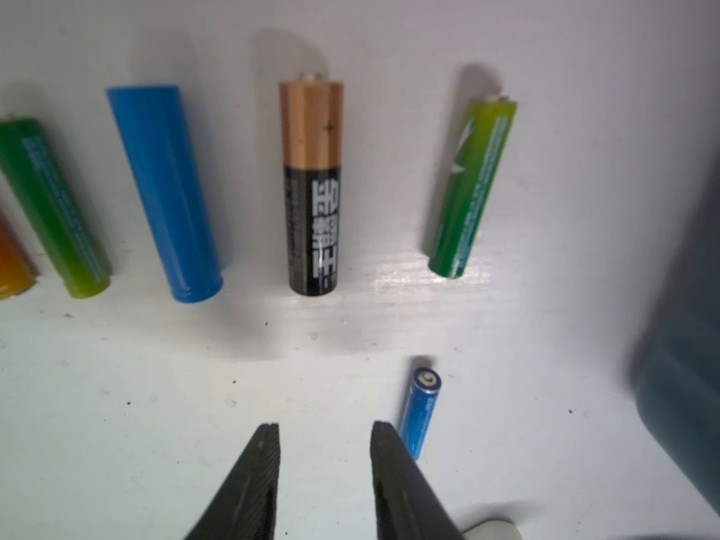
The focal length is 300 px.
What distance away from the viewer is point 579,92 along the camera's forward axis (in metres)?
0.077

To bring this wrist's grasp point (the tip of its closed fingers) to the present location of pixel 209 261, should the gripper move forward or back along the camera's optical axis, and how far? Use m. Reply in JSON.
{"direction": "back", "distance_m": 0.019}

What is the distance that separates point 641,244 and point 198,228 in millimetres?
129

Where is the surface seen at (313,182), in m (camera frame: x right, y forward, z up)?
(-0.011, 0.067, 0.018)

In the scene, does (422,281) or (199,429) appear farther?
(199,429)

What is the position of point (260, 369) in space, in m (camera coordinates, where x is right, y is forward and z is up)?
(-0.037, 0.110, -0.035)

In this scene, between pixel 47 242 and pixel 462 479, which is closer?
pixel 47 242

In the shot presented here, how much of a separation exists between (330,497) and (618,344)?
0.474 ft

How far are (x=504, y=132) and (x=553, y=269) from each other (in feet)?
0.169

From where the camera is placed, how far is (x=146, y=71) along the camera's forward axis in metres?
0.062

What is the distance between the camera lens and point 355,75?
69mm

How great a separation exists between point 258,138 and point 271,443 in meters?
0.078

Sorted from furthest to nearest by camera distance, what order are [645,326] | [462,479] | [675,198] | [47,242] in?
[462,479], [645,326], [675,198], [47,242]

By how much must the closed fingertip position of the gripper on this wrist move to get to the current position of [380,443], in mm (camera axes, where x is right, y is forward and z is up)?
(15, -11, 5)

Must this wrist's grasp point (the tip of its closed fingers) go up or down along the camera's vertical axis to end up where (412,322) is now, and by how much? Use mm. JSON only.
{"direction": "up", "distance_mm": 32}

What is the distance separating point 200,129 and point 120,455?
0.140 m

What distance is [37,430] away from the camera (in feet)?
0.366

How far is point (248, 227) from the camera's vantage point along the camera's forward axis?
83 millimetres

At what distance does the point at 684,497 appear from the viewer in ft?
0.641

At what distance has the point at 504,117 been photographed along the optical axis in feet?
0.224

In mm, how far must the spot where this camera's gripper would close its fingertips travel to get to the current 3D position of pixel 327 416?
33

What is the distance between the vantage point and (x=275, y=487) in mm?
91

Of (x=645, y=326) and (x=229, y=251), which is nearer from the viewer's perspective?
(x=229, y=251)

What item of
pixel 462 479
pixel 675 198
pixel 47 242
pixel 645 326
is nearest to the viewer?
pixel 47 242

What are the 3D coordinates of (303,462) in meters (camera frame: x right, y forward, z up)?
(-0.027, 0.141, -0.085)

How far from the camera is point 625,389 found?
0.450 feet
